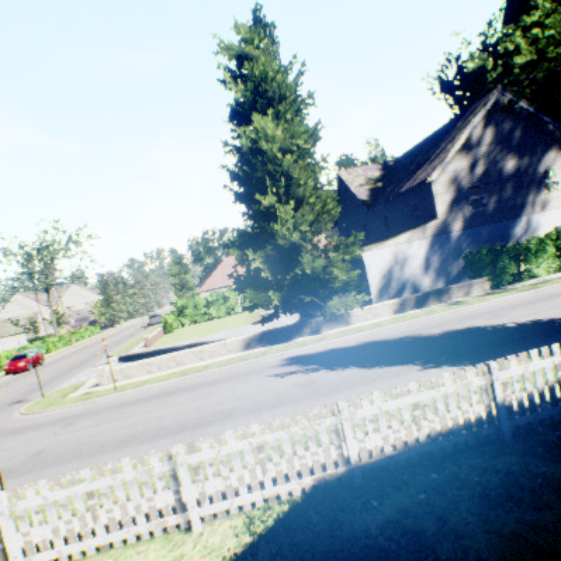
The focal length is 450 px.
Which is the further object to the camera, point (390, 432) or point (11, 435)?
point (11, 435)

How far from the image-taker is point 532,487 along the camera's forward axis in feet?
18.8

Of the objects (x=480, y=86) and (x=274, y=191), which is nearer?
(x=274, y=191)

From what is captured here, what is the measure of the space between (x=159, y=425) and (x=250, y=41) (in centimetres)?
1868

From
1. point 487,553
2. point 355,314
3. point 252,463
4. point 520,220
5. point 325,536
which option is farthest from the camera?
point 520,220

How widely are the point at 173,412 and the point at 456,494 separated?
946 centimetres

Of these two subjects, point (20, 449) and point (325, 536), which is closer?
point (325, 536)

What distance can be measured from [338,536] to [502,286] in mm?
23059

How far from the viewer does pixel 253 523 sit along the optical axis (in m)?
6.22

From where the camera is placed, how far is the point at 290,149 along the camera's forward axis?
71.7 feet

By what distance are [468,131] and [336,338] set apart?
52.5 feet

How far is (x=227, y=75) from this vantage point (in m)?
22.2

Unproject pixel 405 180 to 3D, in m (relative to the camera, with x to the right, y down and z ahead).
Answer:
(8.68, -6.88, 31.90)

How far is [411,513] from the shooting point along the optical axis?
224 inches

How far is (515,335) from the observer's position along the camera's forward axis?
45.1 feet

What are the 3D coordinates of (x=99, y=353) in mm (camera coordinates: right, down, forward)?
(-16490, 6685, 40230)

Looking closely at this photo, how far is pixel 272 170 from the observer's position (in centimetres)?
2154

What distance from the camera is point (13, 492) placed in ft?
19.9

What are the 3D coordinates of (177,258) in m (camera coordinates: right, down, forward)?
(-15.16, -3.22, 66.30)

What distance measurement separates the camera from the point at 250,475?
259 inches

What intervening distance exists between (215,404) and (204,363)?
7.72m

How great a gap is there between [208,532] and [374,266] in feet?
71.6

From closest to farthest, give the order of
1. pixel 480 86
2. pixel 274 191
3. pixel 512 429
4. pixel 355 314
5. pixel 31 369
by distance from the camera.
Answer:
pixel 512 429 < pixel 274 191 < pixel 355 314 < pixel 480 86 < pixel 31 369
